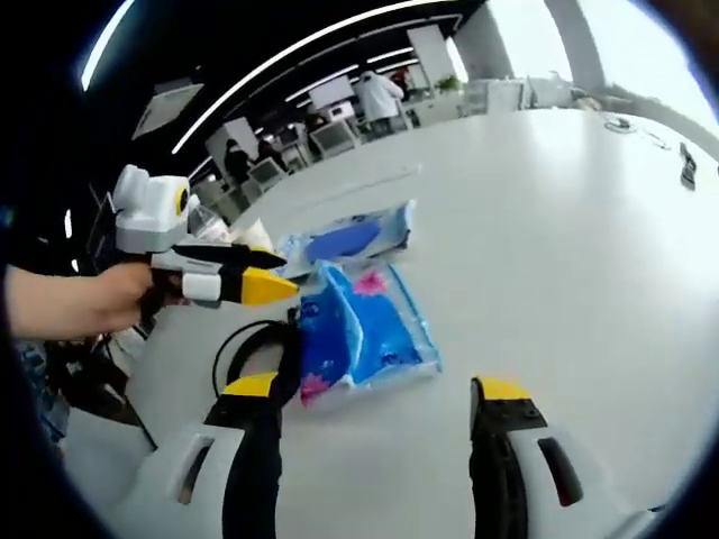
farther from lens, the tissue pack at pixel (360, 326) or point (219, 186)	point (219, 186)
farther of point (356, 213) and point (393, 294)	point (356, 213)
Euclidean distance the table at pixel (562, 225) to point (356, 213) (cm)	30.5
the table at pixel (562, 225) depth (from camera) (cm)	19.2
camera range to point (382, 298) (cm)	19.8
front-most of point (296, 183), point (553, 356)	point (553, 356)
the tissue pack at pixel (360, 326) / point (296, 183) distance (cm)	82.9
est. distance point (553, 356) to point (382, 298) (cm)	14.2
